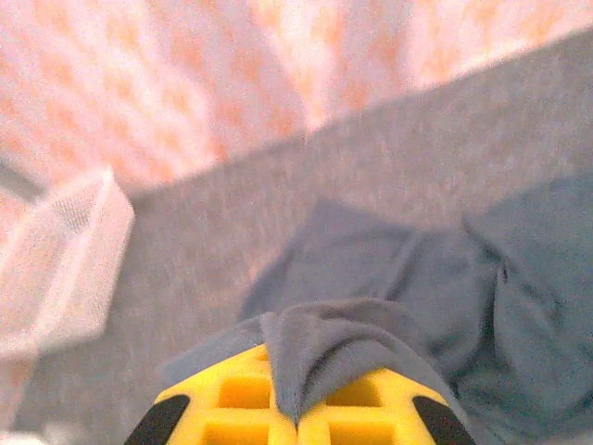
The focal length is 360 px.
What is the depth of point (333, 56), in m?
0.568
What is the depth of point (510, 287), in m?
0.341
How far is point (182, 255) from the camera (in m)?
0.628
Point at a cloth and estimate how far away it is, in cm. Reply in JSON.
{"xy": [478, 311], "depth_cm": 34.8}
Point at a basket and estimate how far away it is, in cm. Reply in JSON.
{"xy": [65, 252], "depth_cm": 79.8}
